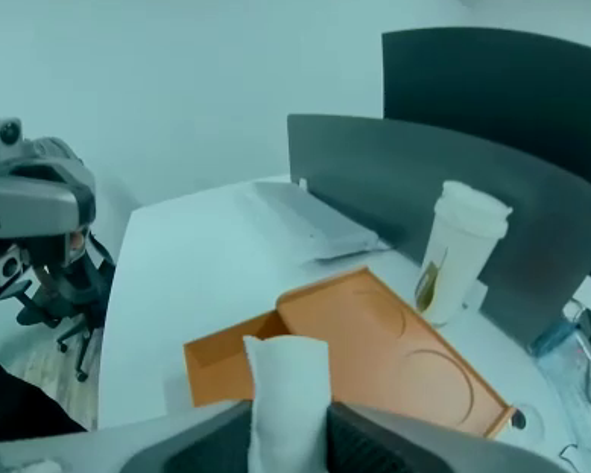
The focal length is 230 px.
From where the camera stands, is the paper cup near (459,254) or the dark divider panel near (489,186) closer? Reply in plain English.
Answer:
The paper cup is closer.
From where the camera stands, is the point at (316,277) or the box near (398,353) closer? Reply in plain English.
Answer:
The box near (398,353) is closer.
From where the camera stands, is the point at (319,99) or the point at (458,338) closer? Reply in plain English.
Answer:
The point at (458,338) is closer.
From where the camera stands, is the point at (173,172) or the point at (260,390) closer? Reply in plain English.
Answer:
The point at (260,390) is closer.
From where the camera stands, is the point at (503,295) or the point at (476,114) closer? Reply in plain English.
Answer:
The point at (503,295) is closer.
